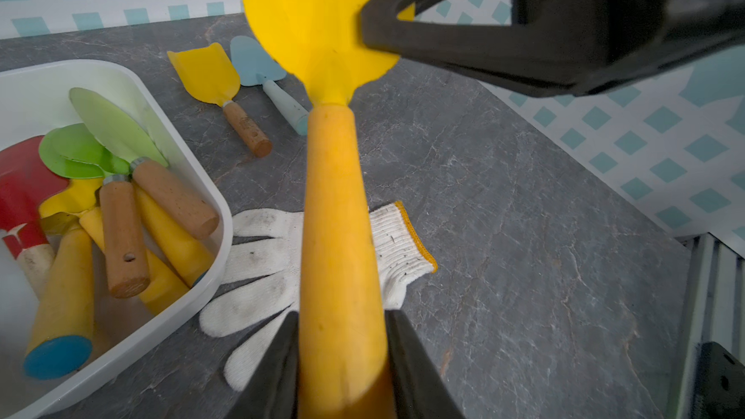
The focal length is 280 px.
Query: If the red shovel were packed so it is in the same image column as the wooden handle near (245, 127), would that mean pushing it right?
Result: yes
Query: Suppose I flip the picture like a mirror. Where does the red shovel land relative to the wooden handle: left or right?
Result: right
Query: In a top-to-bottom list of what's in the photo, would the red shovel be placed after the white work glove?
Result: no
Query: From the camera's view, which side of the gripper is the white work glove on, left or right?
Result: left
